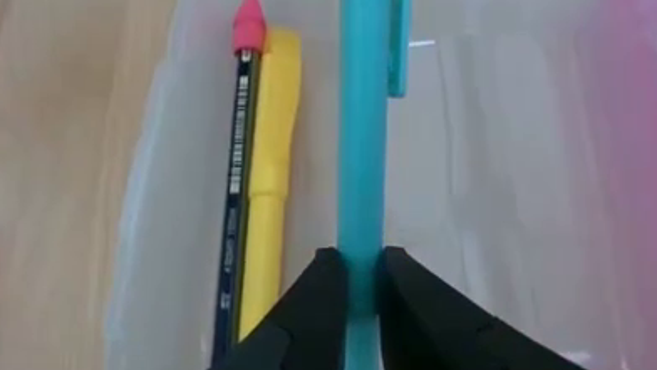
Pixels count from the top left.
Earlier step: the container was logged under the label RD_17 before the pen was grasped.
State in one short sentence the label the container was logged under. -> The container was logged under the label RD_17.
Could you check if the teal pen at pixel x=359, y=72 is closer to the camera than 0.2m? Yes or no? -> yes
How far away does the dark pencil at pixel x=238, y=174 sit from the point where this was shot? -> 0.159m.
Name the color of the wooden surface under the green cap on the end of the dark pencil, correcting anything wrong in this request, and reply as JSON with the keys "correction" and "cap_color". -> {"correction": "The cap on the end of the dark pencil is pink, not green, and the pencil lies in a translucent plastic container rather than directly on the wooden surface.", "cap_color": "pink"}
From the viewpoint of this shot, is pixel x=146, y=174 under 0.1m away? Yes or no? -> no
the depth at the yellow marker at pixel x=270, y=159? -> Maybe 0.159m.
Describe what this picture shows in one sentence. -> A black gripper holds a teal pen over a translucent plastic container in which a yellow marker and a dark pencil with a pink eraser cap lie side by side, with a light wooden surface at the left.
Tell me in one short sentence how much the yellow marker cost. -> I can't tell the yellow marker's price from the photo.
